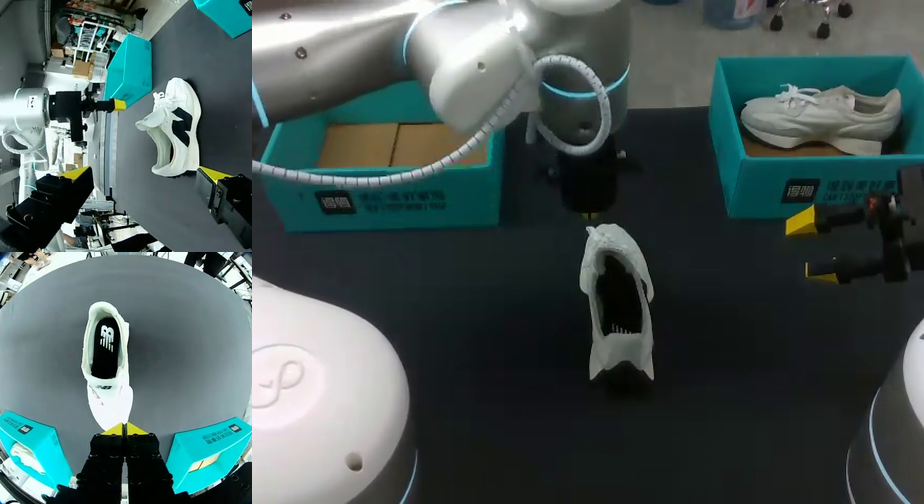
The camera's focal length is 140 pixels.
Of the point at <96, 127> and the shoe at <175, 127>, nearest the camera position is the shoe at <175, 127>.
As the crow flies, the point at <55, 57> to the shoe at <175, 127> is 569 centimeters.
The image puts the point at <231, 95> at a depth of 26 centimeters.
The real-world distance between the point at <96, 127> and the point at <239, 96> is approximately 190 centimeters.
Of the point at <129, 194> and the point at <195, 66>, the one with the larger depth is the point at <129, 194>.
The point at <239, 96> and the point at <53, 62> differ in depth, and the closer of them is the point at <239, 96>.
